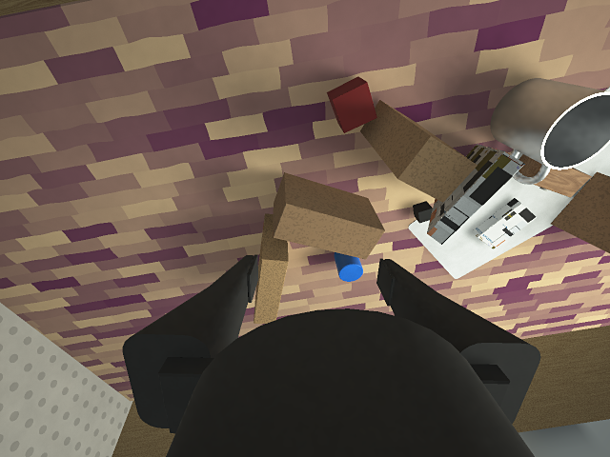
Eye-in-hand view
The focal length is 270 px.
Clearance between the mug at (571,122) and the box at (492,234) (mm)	85 mm
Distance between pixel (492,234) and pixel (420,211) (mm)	159 mm
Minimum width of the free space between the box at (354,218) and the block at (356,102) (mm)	90 mm
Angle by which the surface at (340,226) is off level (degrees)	0°
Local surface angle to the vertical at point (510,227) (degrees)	90°
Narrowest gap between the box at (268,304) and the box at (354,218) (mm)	17 mm
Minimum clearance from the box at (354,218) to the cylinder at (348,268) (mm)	46 mm
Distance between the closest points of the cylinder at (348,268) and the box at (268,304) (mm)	101 mm
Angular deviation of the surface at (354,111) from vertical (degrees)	90°
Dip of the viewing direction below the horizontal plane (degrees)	53°
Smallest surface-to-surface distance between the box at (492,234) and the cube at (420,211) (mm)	107 mm
